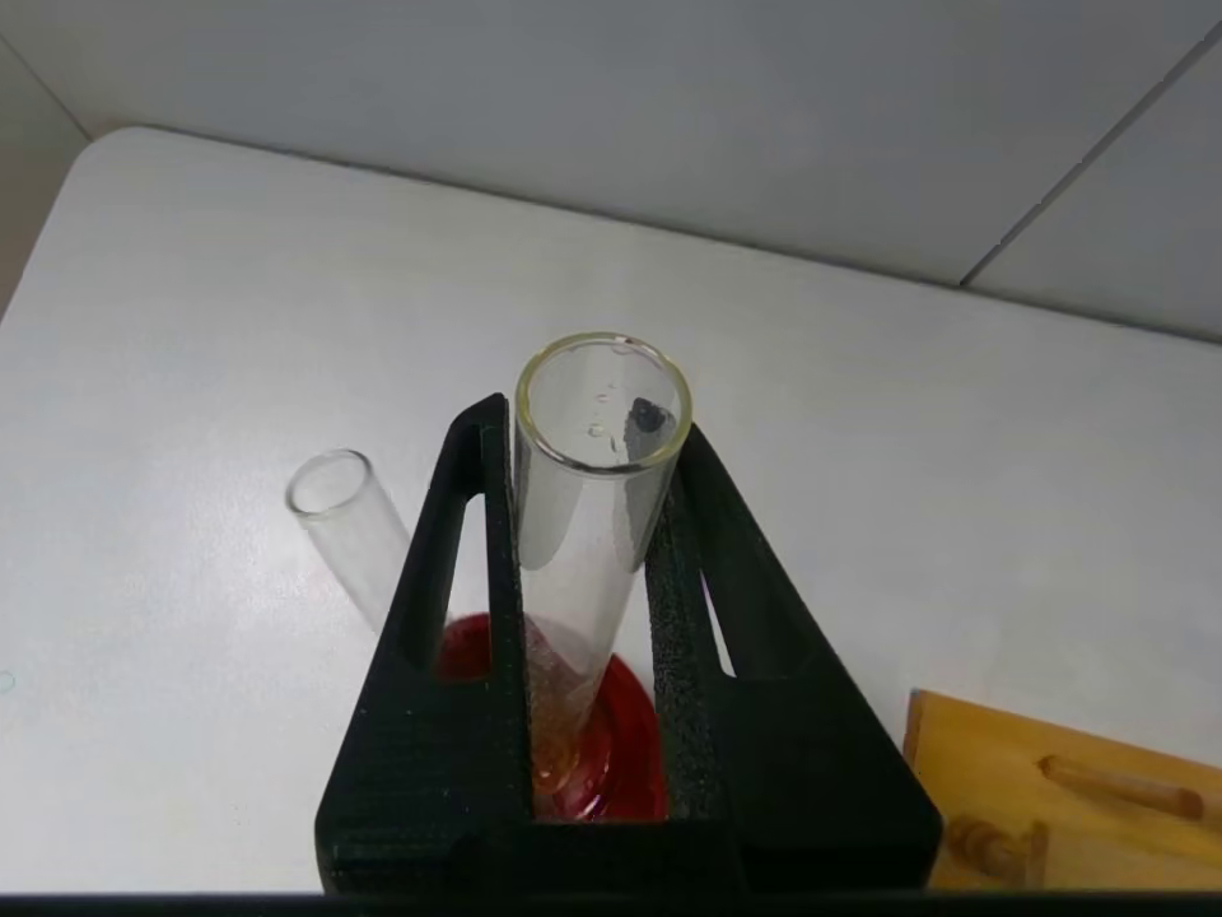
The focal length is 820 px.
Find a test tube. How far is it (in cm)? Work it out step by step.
Pixel: (339, 501)
Opposite edges: (323, 560), (395, 512)
Span in the image = sqrt((395 - 323)^2 + (560 - 512)^2) = 87 px
Real span: about 3.4 cm
Depth = focal length * real span / span in the image = 820 * 3.4 / 87 = 32.0 cm
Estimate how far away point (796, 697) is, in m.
0.078
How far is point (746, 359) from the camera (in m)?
0.331
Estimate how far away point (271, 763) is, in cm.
30.1
